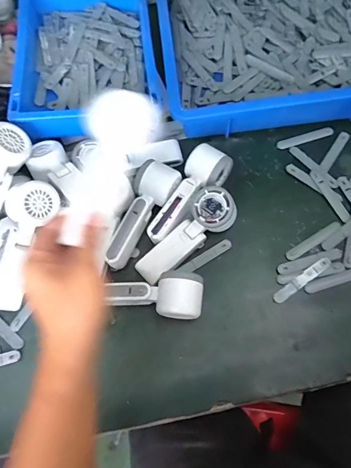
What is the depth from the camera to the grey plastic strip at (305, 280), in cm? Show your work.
Opposite edges: (273, 301), (329, 259)
Actual size parallel to the image plane ≈ 9.8 cm
Apparent size = √((329 − 273)² + (301 − 259)²) = 70 px
Focal length ≈ 350 px
Distance from the camera = focal length × actual size ÷ apparent size = 350 × 9.8 ÷ 70 = 49.0 cm
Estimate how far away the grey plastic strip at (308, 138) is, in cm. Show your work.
Opposite edges: (276, 147), (333, 130)
Actual size parallel to the image plane ≈ 9.9 cm
Apparent size = √((333 − 276)² + (147 − 130)²) = 59 px
Distance from the camera = focal length × actual size ÷ apparent size = 350 × 9.9 ÷ 59 = 58.7 cm
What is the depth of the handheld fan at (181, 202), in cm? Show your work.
Opposite edges: (210, 145), (154, 243)
Actual size parallel to the image plane ≈ 16.7 cm
Apparent size = √((210 − 154)² + (243 − 145)²) = 113 px
Distance from the camera = focal length × actual size ÷ apparent size = 350 × 16.7 ÷ 113 = 51.7 cm
